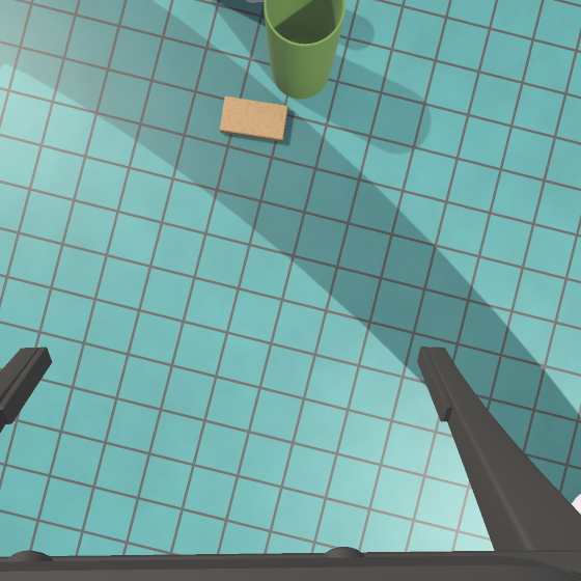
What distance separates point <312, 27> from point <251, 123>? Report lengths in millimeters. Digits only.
91

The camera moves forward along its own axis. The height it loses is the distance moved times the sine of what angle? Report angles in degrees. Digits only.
89

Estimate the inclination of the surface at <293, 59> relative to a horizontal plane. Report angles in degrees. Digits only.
89

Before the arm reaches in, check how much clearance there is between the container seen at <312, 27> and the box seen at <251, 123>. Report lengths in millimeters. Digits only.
10

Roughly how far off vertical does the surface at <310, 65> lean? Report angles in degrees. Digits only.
1

